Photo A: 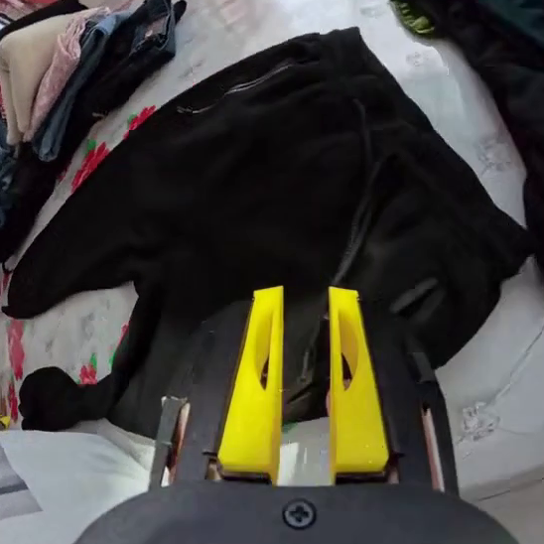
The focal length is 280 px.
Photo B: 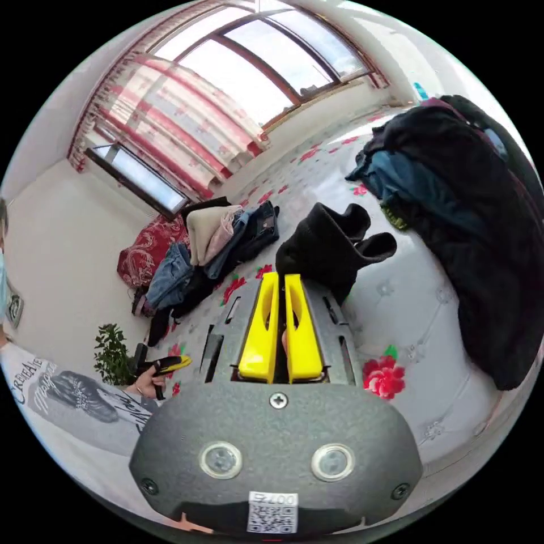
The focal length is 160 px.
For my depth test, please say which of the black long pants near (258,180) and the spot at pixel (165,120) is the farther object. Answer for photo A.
The spot at pixel (165,120).

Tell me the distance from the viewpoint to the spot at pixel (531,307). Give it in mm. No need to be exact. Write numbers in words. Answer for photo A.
One hundred eighty-seven millimetres.

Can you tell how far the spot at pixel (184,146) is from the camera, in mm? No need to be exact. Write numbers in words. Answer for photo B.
One thousand three hundred thirty-two millimetres.

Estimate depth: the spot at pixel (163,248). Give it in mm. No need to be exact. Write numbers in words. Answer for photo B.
One thousand four hundred seventy-nine millimetres.

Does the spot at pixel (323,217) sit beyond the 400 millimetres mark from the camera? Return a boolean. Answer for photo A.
False

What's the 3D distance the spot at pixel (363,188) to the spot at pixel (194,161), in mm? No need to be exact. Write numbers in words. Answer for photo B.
One thousand nine hundred eighty-four millimetres.

